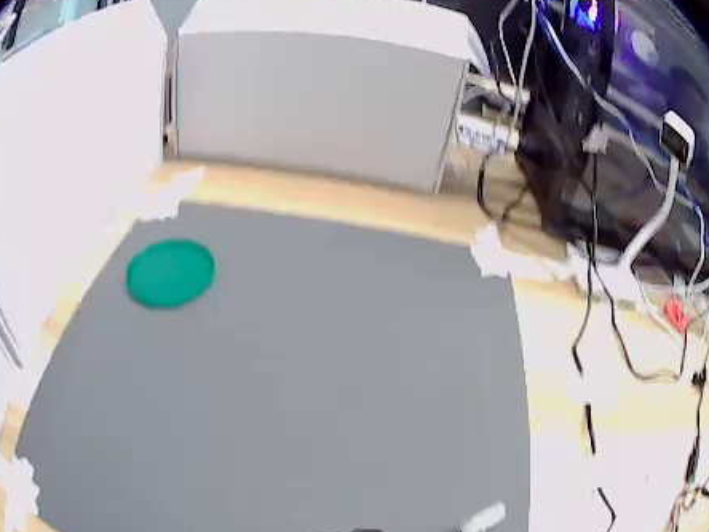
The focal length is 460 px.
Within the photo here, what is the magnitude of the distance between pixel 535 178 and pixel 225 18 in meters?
0.453

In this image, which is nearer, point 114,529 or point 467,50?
point 114,529

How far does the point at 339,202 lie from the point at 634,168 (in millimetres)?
375

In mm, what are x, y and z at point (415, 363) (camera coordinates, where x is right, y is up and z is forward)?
(47, -74, 340)

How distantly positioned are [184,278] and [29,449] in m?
0.228

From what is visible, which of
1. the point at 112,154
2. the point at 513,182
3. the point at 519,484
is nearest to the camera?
the point at 519,484

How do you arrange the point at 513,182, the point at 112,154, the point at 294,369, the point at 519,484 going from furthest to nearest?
the point at 513,182 > the point at 112,154 > the point at 294,369 > the point at 519,484

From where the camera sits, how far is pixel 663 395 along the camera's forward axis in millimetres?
331

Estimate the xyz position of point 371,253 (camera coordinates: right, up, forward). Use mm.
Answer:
(16, 12, 433)

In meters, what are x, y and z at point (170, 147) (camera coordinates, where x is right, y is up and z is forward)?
(-0.257, 0.172, 0.568)

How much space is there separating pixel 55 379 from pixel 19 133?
210 millimetres

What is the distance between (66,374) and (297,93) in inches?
14.83

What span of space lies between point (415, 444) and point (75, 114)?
0.405 m

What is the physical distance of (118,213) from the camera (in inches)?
17.39

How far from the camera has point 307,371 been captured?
323 mm

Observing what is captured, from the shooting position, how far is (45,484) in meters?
0.202

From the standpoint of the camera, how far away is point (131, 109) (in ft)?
1.350

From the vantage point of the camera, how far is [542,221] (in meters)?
0.526

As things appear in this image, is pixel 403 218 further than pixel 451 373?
Yes

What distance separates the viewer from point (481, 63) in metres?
0.443

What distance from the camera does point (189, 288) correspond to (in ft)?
1.198

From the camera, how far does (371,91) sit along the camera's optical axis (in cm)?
45.5

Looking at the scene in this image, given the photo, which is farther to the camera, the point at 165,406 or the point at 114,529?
the point at 165,406
